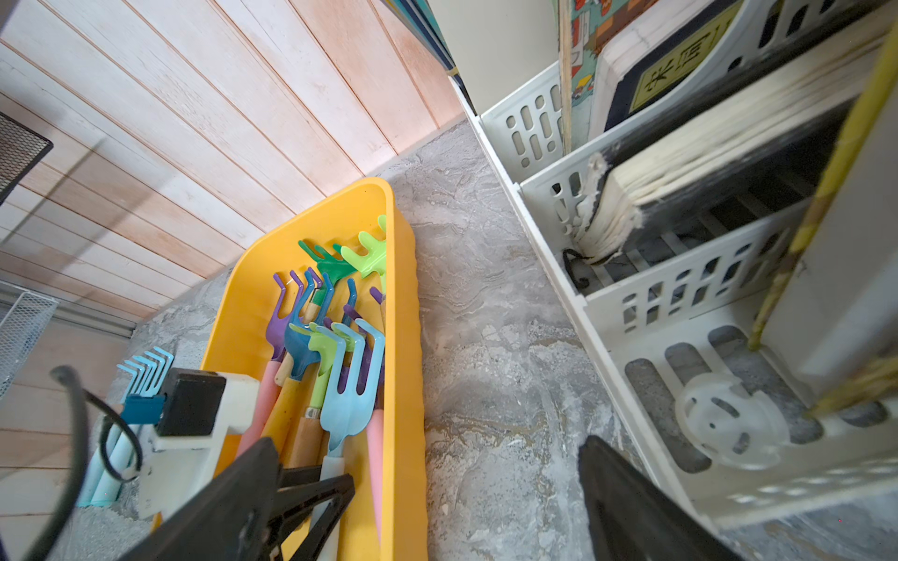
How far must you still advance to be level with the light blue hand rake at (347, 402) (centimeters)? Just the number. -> 13.1
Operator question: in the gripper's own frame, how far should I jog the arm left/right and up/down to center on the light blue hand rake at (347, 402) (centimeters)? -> left by 7.3, down by 12.0
